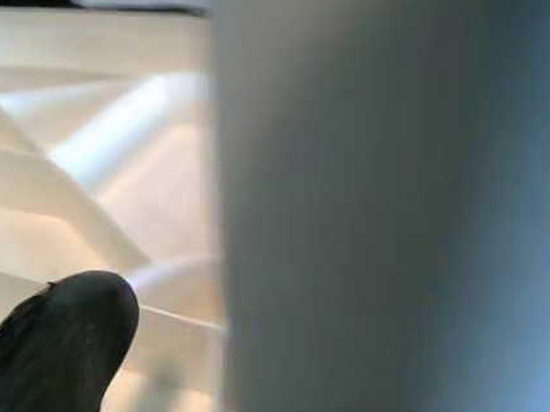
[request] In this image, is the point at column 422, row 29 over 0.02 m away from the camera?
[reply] yes
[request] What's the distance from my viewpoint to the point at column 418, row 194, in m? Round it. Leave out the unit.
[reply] 0.05
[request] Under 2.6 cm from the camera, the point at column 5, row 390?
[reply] no
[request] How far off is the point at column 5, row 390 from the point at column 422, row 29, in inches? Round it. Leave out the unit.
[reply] 2
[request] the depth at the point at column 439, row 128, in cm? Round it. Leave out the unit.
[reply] 5
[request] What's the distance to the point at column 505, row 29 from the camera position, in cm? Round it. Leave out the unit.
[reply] 5
